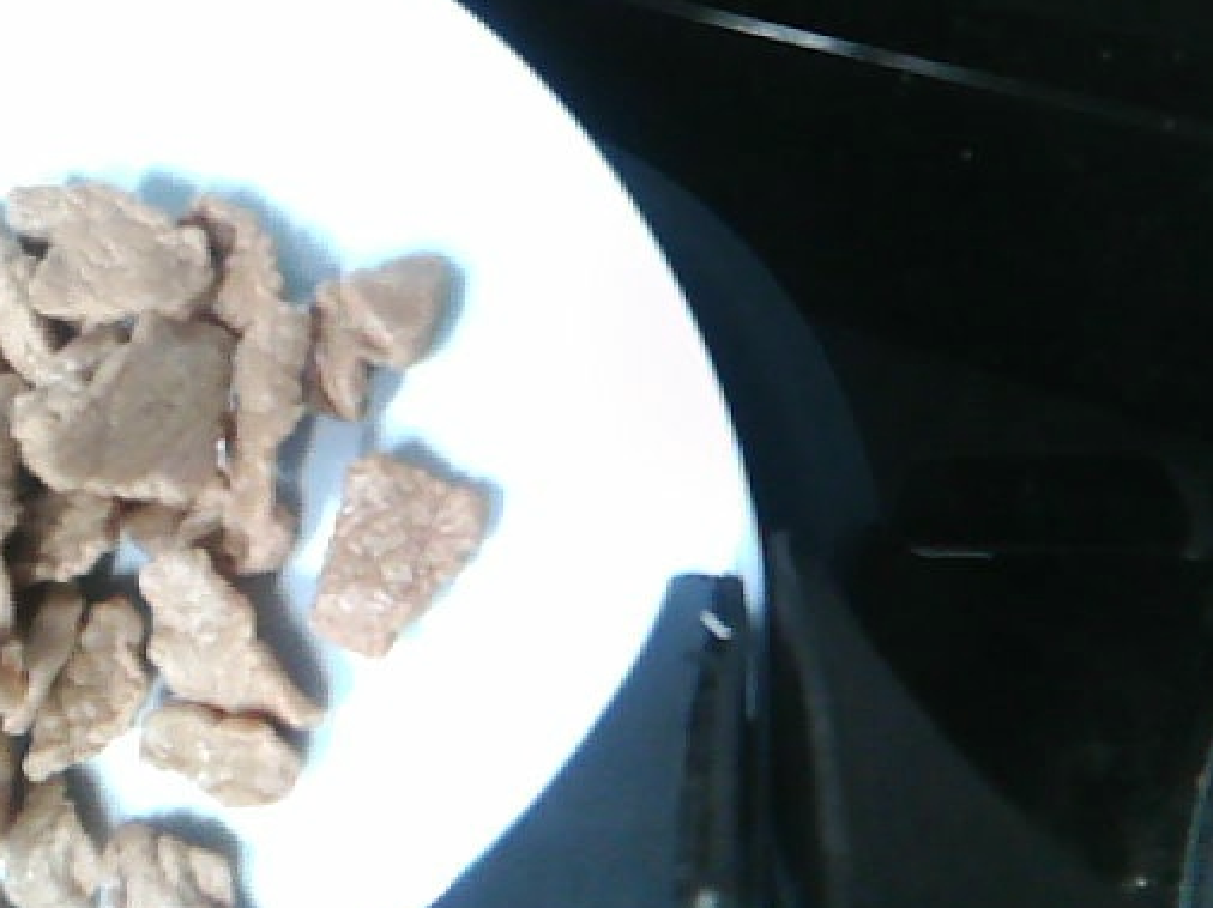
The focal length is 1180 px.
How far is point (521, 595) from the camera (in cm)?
14.7
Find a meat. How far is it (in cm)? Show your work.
Location: (411, 525)
Endpoints: (359, 653), (426, 473)
Size in pixels = sqrt((426 - 359)^2 + (653 - 473)^2) = 192 px
Physical size: about 2.5 cm
Distance from the camera = focal length * physical size / size in pixels = 1180 * 2.5 / 192 = 15.4 cm
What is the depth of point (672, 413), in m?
0.129
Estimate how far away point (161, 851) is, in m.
0.160
